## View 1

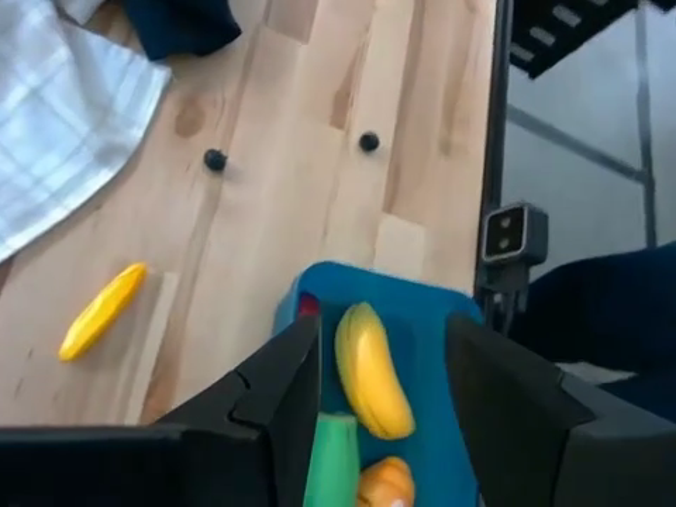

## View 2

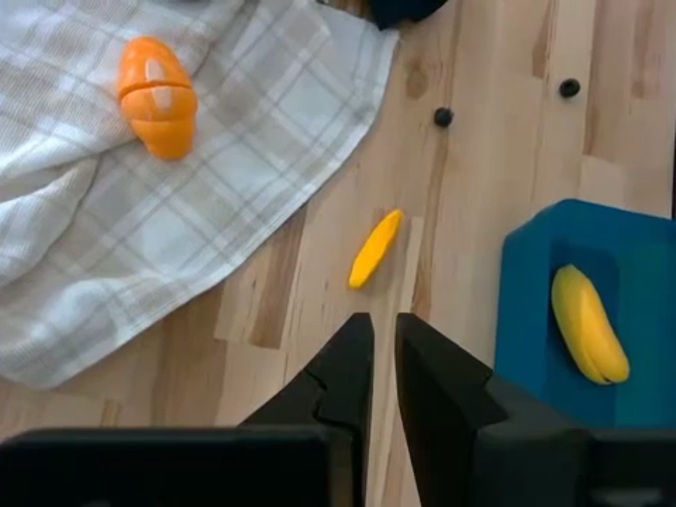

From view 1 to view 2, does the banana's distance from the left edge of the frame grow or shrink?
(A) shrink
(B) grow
B

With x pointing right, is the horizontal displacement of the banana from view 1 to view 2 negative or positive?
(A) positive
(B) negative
A

